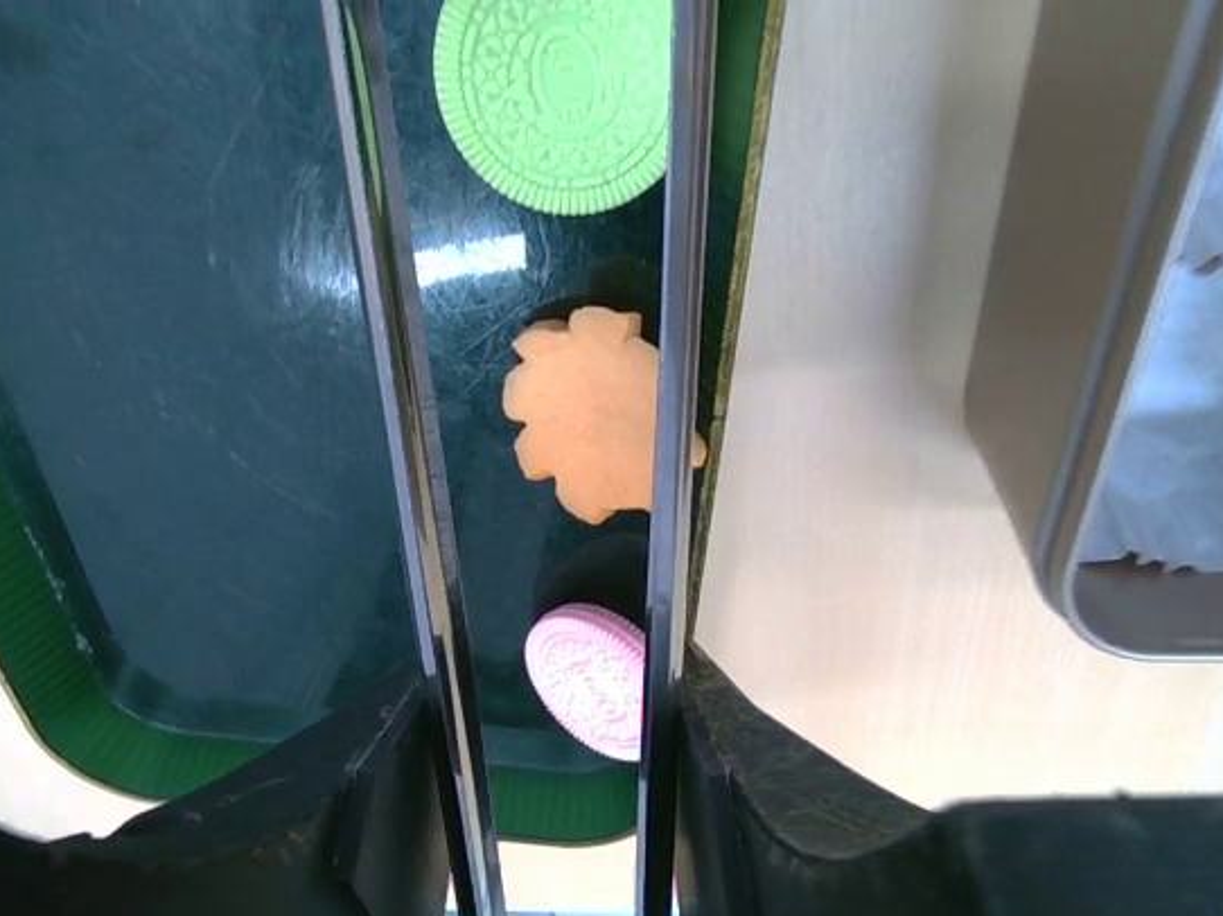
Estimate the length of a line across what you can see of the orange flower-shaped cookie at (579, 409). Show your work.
Physical span ≈ 4.2 cm
Opposite edges: (574, 514), (584, 307)
Apparent span = sqrt((584 - 574)^2 + (514 - 307)^2) = 207 px
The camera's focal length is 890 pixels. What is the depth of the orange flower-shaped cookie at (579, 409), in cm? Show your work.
Distance = focal length * physical span / apparent span = 890 * 4.2 / 207 = 18.1 cm
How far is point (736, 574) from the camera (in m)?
0.218
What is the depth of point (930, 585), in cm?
21.5
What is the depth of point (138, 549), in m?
0.230
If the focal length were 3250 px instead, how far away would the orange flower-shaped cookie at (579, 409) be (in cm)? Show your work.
Distance = focal length * physical span / apparent span = 3250 * 4.2 / 207 = 65.9 cm
